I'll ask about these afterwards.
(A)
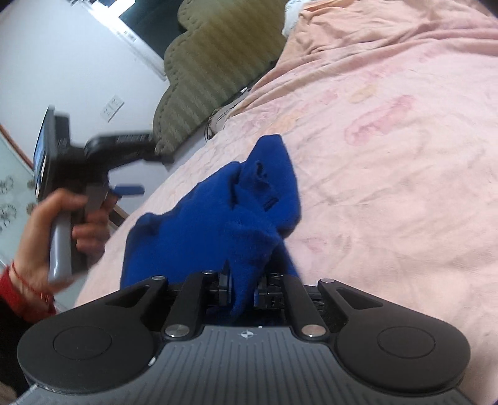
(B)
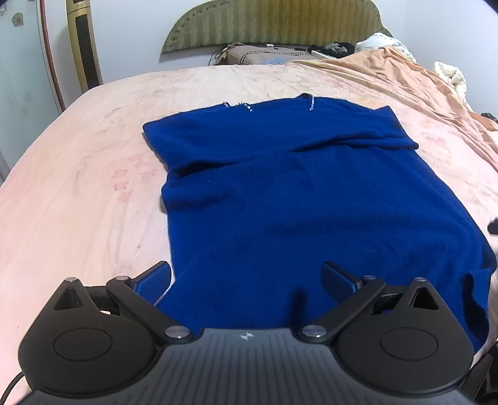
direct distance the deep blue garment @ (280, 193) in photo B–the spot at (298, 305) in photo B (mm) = 119
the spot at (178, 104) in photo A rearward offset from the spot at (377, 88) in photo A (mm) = 1114
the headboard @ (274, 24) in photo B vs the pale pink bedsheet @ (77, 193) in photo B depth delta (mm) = 974
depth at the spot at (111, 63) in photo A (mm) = 1130
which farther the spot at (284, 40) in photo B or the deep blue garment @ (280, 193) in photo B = spot at (284, 40) in photo B
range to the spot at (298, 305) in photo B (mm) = 167
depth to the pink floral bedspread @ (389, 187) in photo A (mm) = 135
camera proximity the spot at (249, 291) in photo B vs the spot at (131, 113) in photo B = spot at (249, 291) in photo B
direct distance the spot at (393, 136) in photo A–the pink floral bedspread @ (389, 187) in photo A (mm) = 55
